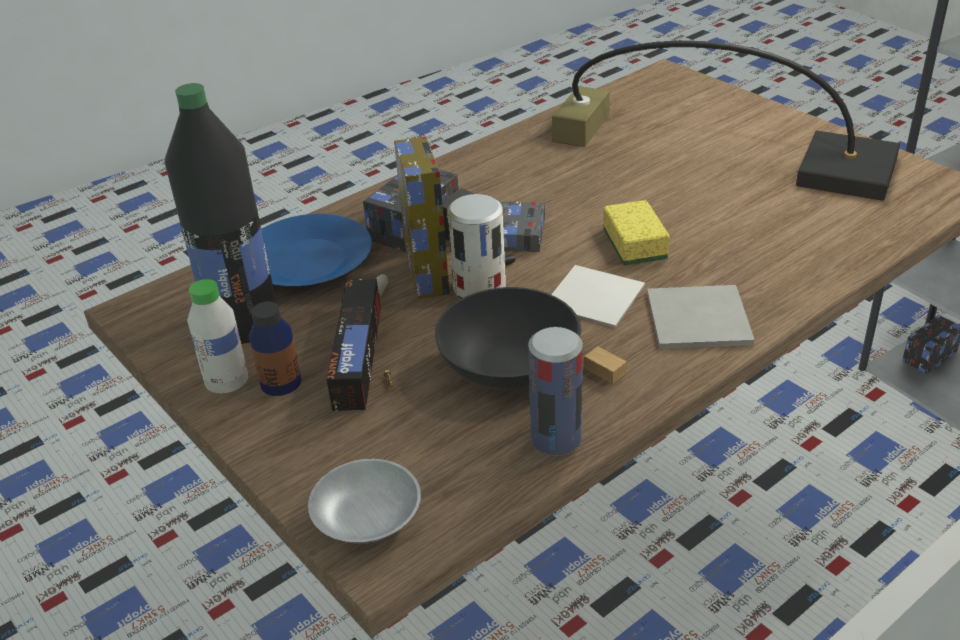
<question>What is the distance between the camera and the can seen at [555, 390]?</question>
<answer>1.04 m</answer>
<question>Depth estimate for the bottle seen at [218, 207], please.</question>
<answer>1.16 m</answer>
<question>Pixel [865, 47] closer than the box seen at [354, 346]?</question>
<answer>No</answer>
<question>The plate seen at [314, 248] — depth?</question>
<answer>1.43 m</answer>
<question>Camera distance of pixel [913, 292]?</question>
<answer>2.27 m</answer>
